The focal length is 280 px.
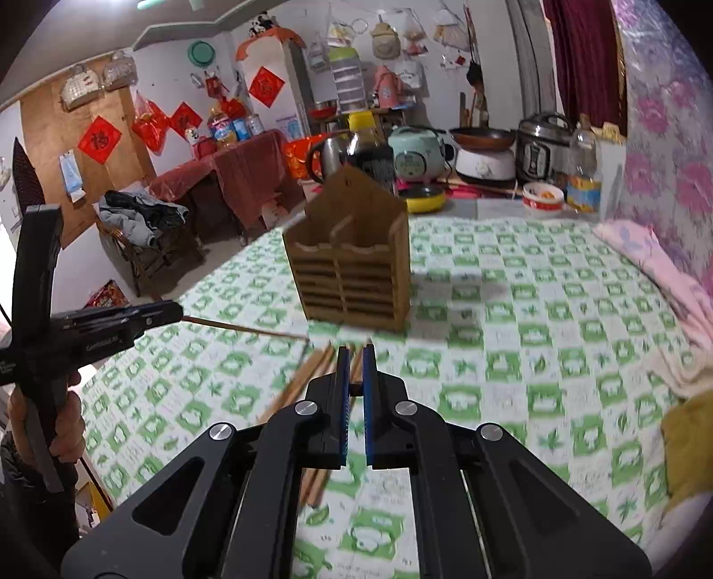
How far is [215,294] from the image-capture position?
500 mm

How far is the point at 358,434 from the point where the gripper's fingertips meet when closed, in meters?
0.146

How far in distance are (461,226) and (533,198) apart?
221 mm

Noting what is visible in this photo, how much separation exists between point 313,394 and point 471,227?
57.2cm

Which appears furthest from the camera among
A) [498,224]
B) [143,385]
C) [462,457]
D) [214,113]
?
[214,113]

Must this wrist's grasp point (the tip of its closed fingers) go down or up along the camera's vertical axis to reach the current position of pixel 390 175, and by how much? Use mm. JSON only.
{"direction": "up", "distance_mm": 177}

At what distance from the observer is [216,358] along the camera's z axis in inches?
13.43

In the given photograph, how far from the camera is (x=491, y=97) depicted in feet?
5.212

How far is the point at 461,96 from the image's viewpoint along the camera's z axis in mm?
1811

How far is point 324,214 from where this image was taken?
358mm

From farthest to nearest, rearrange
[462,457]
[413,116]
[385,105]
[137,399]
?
[413,116] > [385,105] > [137,399] > [462,457]

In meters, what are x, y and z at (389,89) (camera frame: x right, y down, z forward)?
(0.249, -1.495, 1.708)

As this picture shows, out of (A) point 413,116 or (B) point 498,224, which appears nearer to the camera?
(B) point 498,224

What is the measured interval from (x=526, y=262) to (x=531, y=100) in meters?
2.030

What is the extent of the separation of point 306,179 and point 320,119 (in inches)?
21.33

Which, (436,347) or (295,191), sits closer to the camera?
(436,347)

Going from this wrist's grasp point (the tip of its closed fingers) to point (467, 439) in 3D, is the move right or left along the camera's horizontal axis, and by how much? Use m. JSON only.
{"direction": "right", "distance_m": 0.032}

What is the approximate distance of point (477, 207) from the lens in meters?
0.687

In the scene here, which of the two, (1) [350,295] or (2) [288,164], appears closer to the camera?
(1) [350,295]

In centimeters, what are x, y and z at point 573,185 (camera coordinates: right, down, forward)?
(57.9, -26.5, 53.0)

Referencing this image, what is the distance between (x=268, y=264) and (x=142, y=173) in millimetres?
2231

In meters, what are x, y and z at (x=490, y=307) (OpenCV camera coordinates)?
(0.184, 0.032, 0.347)

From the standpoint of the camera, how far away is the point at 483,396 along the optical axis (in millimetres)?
238

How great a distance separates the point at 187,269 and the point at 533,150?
7.614 ft

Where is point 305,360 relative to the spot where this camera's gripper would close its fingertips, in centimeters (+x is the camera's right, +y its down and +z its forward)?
(-6.4, 5.6, 19.4)

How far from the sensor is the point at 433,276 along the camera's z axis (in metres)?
0.438

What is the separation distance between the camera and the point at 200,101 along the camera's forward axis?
6.739ft
